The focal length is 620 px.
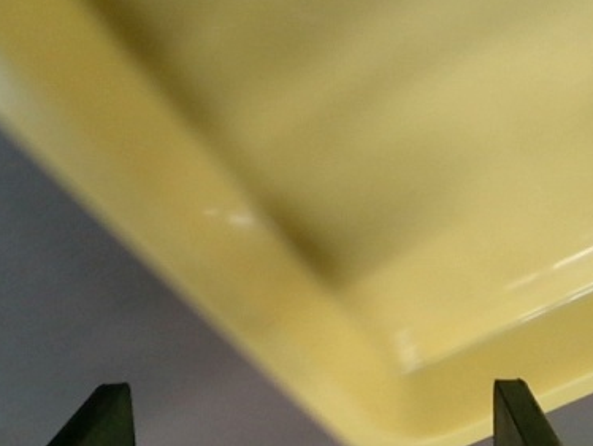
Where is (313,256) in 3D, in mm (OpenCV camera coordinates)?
(6, 12, 223)

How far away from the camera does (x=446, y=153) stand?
19.8 cm

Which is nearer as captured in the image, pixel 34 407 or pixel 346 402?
pixel 346 402

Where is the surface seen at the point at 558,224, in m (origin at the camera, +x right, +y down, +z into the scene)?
(0.098, 0.001, 0.223)

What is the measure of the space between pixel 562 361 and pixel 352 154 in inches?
5.09

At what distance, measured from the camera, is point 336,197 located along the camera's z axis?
0.676ft

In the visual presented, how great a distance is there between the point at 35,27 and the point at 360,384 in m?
0.174

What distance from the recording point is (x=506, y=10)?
0.167 m

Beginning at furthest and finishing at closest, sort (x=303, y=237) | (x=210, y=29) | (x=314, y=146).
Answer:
(x=303, y=237) → (x=314, y=146) → (x=210, y=29)

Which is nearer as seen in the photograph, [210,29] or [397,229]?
[210,29]

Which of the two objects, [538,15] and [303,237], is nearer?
[538,15]

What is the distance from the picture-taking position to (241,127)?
0.186m

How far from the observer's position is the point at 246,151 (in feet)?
0.630

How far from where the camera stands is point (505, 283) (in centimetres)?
24.0

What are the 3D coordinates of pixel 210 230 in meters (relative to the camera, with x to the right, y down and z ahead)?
(-0.026, 0.002, 0.193)

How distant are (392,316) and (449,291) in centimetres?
2.5

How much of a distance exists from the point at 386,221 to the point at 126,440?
0.107 metres

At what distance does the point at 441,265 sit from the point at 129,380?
0.434 ft

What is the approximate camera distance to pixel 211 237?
0.634ft

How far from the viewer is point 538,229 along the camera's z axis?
0.223m

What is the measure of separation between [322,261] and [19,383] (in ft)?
0.423

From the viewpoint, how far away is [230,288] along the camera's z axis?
0.198m

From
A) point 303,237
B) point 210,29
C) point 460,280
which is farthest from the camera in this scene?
point 460,280
